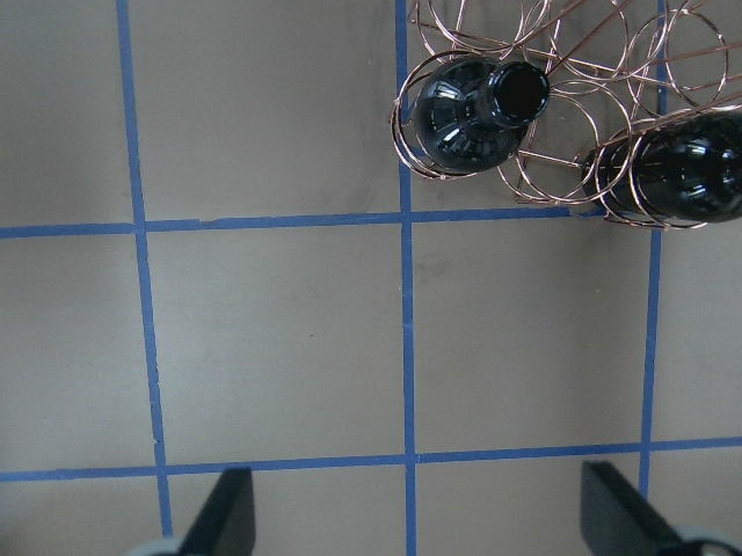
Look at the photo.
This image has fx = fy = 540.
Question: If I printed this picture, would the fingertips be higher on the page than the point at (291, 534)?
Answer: yes

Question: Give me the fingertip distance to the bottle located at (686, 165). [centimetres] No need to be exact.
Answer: 31

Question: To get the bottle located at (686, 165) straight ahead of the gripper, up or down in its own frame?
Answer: up

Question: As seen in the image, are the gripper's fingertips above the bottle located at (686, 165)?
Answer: no

